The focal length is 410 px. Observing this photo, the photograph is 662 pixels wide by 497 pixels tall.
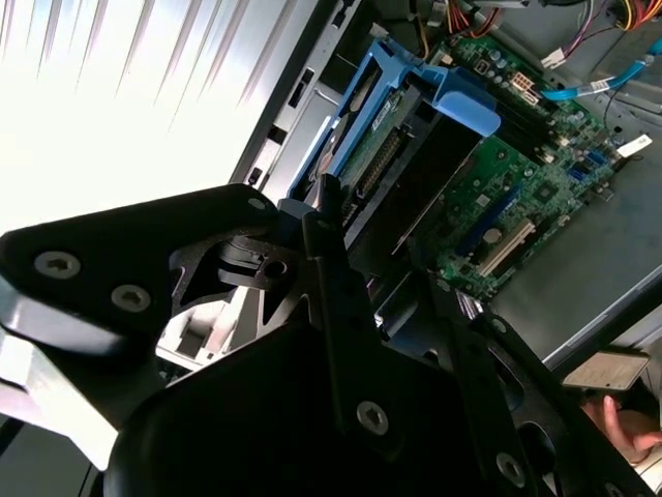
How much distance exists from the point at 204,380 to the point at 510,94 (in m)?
0.429

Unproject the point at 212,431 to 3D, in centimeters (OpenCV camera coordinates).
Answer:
(-1.7, 2.7, 6.0)

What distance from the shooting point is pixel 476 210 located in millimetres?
475

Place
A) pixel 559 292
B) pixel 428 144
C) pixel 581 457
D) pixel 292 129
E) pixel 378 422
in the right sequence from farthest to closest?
pixel 559 292, pixel 292 129, pixel 428 144, pixel 581 457, pixel 378 422

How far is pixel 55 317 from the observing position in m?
0.063

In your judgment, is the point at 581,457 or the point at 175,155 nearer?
the point at 581,457

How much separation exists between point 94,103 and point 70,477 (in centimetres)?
145.8

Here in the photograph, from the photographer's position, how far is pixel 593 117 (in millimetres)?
418

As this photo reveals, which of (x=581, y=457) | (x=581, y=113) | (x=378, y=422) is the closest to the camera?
(x=378, y=422)

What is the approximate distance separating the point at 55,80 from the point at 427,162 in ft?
1.544

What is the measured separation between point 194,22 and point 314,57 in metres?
0.213

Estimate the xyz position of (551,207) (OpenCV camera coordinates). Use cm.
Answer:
(25.6, -4.5, 46.8)

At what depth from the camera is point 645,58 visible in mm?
336

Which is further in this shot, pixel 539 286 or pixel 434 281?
pixel 539 286

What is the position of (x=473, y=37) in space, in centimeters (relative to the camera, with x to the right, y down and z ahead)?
(13.5, -19.6, 38.1)

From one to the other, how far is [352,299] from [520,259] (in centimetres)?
47.2

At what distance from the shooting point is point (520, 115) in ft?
1.357

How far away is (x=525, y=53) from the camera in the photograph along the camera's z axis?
0.397 m

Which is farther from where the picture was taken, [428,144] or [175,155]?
[175,155]

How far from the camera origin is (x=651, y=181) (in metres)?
0.404

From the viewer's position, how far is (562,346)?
0.421m

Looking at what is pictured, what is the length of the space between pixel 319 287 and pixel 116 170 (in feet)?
1.575

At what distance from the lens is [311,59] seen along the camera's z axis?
260 mm
